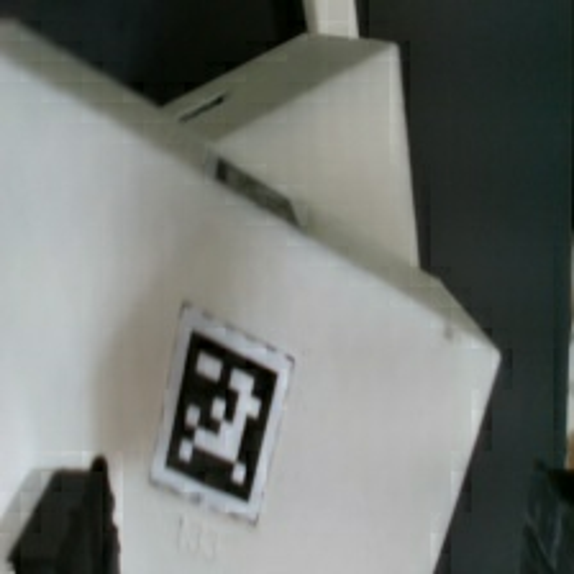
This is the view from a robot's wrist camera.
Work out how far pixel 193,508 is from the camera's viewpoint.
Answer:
9.0 centimetres.
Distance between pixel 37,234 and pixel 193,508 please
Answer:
4.4 centimetres.
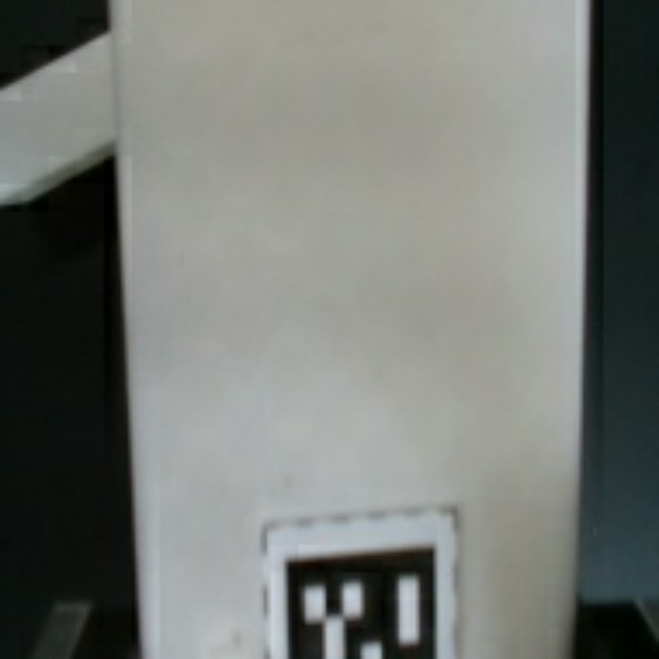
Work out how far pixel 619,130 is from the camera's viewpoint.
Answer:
23.5 centimetres.
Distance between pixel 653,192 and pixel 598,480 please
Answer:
7.5 centimetres.
